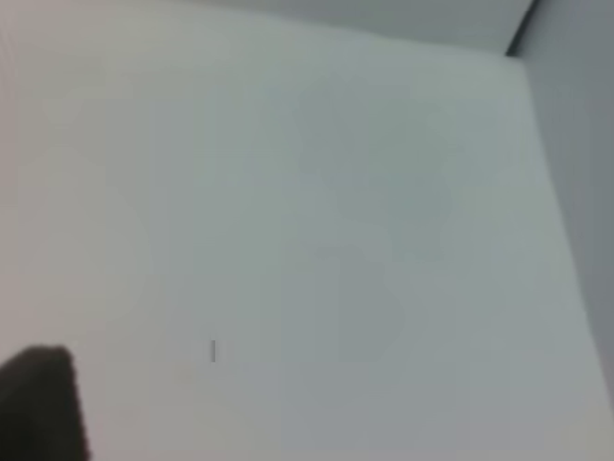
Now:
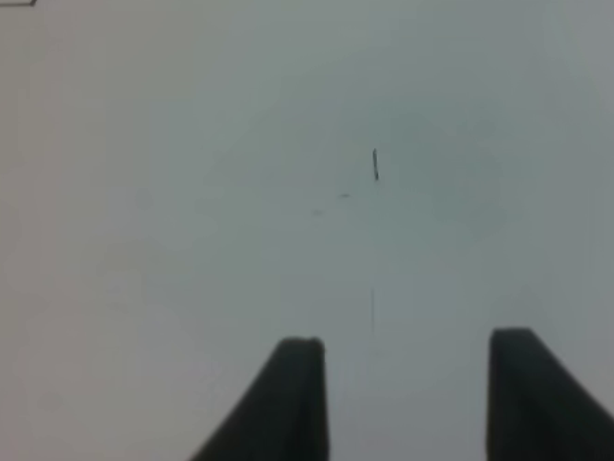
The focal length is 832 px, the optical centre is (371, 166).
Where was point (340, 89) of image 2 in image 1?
[183, 282]
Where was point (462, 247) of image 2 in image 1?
[263, 441]
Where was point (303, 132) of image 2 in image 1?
[145, 321]
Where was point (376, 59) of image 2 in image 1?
[218, 256]
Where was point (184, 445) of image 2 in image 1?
out of view
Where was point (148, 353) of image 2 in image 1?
out of view
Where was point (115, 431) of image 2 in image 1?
out of view
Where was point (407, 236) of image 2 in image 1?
[219, 428]
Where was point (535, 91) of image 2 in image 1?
[345, 299]
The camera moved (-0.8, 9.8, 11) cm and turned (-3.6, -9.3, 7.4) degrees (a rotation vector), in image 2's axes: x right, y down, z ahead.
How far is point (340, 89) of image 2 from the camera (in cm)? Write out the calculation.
In image 1: (183, 282)
Lens distortion: small
With the camera's turn undone = (183, 282) rotated by (3.6, 9.3, -7.4) degrees = (334, 241)
Disparity in y = 241 - 89 = 152 px
Pixels from centre = 241 - 166 = 75 px
Depth = (focal length * move down - pixels from centre * move ahead) / disparity = (832 * 9.8 - 75 * 11) / 152 = (8153.6 - 825) / 152 = 7328.6 / 152 = 48.2 cm
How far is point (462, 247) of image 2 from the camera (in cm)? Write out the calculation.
In image 1: (263, 441)
Lens distortion: small
With the camera's turn undone = (263, 441) rotated by (3.6, 9.3, -7.4) degrees = (431, 386)
Disparity in y = 386 - 247 = 139 px
Pixels from centre = 386 - 166 = 220 px
Depth = (focal length * move down - pixels from centre * move ahead) / disparity = (832 * 9.8 - 220 * 11) / 139 = (8153.6 - 2420) / 139 = 5733.6 / 139 = 41.2 cm
